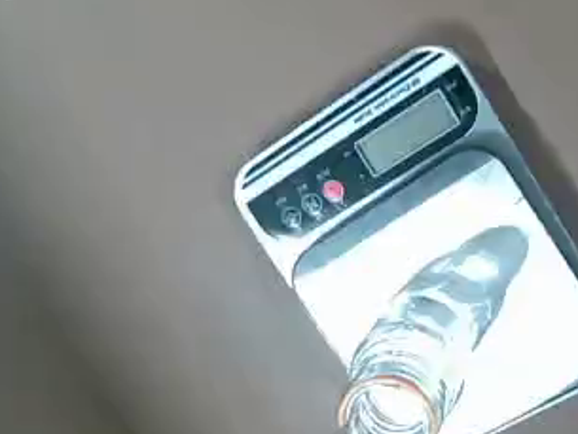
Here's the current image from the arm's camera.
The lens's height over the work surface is 40 centimeters.
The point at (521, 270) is 3 centimeters above the work surface.
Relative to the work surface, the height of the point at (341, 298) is 3 centimeters.
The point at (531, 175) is 2 centimeters above the work surface.
